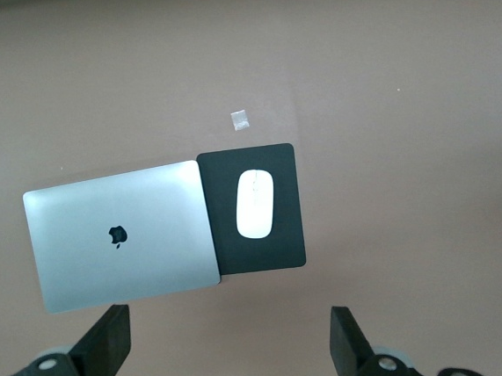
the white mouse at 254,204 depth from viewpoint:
56cm
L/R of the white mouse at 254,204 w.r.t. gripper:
right
